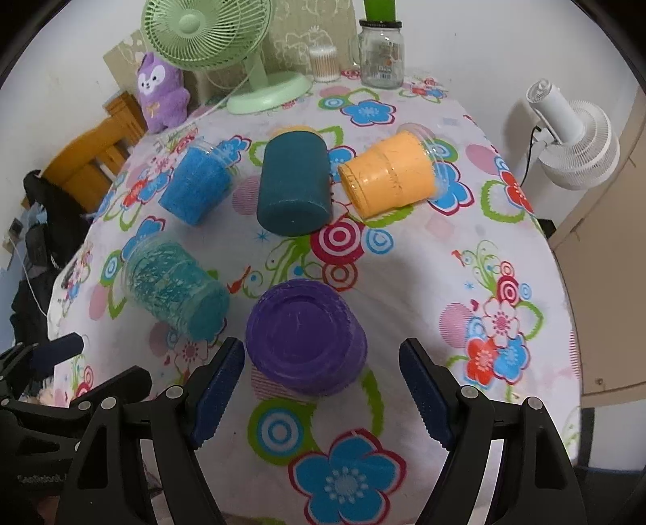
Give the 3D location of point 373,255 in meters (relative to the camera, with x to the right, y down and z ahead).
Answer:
(0.045, -0.018, 0.211)

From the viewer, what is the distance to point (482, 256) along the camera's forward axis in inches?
7.65

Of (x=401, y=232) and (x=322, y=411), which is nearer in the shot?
(x=322, y=411)

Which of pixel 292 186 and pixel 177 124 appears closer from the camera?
pixel 292 186

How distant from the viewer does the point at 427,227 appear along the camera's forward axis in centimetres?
21.4

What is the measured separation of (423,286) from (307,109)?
1.087 ft

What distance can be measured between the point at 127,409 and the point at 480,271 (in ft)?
0.836

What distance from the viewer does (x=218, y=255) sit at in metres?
0.236

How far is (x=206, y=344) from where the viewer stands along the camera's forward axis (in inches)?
7.79

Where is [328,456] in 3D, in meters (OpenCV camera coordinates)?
(0.006, 0.132, 0.148)

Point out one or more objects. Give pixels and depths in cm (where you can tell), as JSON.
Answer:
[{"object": "purple plush toy", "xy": [161, 93], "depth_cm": 33.5}, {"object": "green lid", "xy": [381, 10]}, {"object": "flowered tablecloth", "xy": [504, 250], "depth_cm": 19.3}, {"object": "white fan", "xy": [573, 136]}, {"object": "purple cup", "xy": [307, 343], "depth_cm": 11.0}, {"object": "green desk fan", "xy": [243, 52]}]

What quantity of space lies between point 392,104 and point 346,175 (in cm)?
25.3

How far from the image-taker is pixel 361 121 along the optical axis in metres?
0.301

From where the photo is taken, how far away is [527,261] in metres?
0.184

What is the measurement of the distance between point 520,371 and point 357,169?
0.220 meters

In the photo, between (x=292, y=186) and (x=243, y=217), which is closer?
(x=292, y=186)

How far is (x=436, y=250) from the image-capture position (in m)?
0.204

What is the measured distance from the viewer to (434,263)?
0.199 m
